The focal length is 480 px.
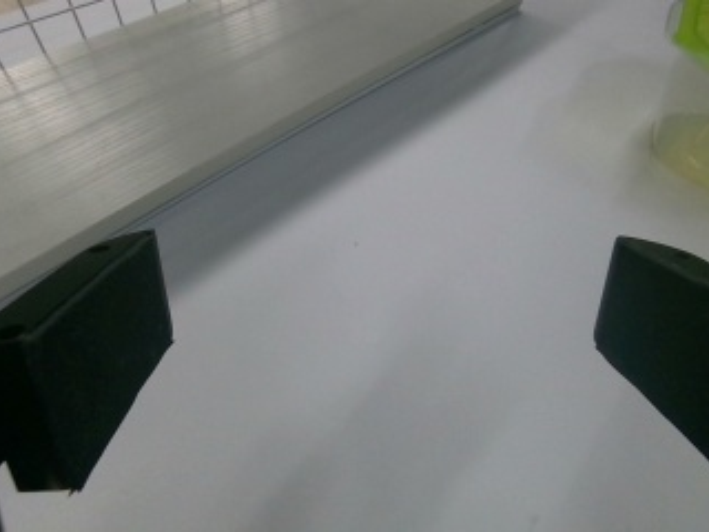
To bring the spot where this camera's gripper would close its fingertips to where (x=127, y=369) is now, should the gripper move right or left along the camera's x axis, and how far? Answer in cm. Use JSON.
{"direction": "left", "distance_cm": 4.8}

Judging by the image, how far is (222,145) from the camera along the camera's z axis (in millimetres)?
234

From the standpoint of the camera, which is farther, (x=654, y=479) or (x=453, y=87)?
(x=453, y=87)

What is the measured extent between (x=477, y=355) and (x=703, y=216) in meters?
0.145

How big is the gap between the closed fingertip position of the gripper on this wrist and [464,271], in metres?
0.104

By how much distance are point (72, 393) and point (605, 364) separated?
0.583 feet

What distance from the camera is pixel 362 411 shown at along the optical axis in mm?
168

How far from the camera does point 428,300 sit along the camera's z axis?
0.649 ft

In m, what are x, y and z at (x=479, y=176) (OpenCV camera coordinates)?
(0.064, -0.046, 0.247)

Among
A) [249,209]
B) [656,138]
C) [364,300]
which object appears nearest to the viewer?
[364,300]

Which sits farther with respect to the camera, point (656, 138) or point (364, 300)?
point (656, 138)

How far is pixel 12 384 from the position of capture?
6.1 cm

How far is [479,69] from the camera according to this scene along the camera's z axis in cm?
31.1

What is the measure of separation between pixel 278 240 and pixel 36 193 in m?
0.110

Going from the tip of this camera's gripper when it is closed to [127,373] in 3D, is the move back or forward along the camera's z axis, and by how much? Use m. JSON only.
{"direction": "back", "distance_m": 0.030}

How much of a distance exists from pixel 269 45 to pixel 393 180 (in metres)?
0.129

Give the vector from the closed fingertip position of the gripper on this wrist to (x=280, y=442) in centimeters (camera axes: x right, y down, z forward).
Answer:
(-3.4, 5.7, 4.8)

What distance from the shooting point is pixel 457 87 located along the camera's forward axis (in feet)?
0.974

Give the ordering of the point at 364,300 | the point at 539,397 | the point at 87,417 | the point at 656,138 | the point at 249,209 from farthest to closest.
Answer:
the point at 656,138 → the point at 249,209 → the point at 364,300 → the point at 539,397 → the point at 87,417

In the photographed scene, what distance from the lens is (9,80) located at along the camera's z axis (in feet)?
0.886

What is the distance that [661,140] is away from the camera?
0.870ft

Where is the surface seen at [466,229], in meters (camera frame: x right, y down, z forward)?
(0.052, -0.017, 0.223)

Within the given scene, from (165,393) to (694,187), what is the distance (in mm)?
267

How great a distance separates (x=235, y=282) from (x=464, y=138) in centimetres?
14.9

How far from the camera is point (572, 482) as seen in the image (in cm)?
15.4

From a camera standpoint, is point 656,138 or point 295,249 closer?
point 295,249

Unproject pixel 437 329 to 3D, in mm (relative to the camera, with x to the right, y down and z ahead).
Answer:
(33, 25, 189)
